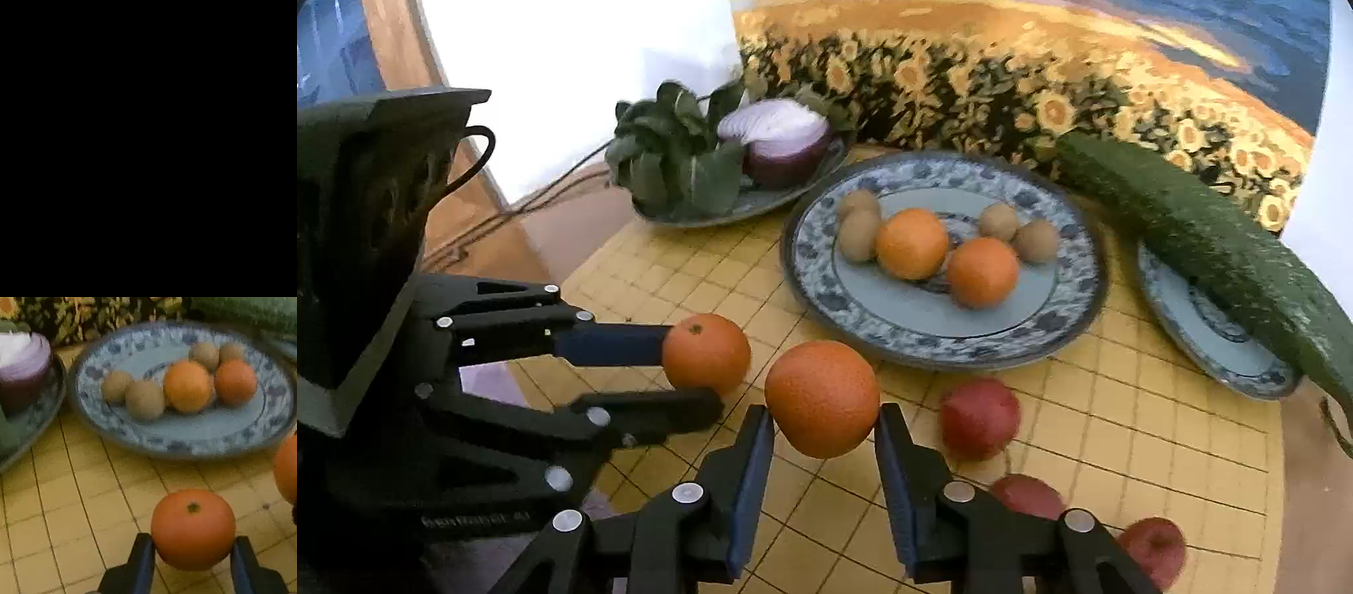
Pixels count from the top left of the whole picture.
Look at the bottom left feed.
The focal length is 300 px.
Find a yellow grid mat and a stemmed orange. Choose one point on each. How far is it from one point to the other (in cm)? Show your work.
Yellow grid mat: at (17, 534), depth ~ 14.1 cm
Stemmed orange: at (194, 528), depth ~ 10.6 cm
Gap across the image ~ 9.6 cm
Depth gap = 14.1 - 10.6 = 3.5 cm
Straight-line distance = sqrt(gap across the image**2 + depth gap**2) = sqrt(9.6**2 + 3.5**2) = 10.2 cm
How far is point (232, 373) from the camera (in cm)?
19.5
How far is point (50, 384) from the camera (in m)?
0.20
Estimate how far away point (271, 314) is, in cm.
25.4
